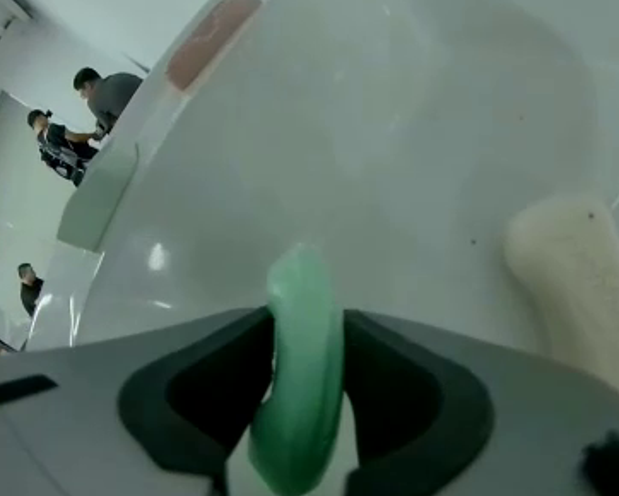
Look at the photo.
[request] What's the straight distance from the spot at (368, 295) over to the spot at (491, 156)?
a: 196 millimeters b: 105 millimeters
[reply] b
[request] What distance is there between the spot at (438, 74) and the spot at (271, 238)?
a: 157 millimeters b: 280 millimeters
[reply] a
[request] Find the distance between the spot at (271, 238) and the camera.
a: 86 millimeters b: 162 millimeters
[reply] b
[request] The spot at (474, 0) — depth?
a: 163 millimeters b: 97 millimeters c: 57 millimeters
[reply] b
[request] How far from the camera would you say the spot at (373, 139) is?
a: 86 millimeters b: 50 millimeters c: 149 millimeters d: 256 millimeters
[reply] c
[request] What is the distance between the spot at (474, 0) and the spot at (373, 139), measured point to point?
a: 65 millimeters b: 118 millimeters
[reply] b
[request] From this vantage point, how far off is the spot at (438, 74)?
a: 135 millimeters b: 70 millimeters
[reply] a
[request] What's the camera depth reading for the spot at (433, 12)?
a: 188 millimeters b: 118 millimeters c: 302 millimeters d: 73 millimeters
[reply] b
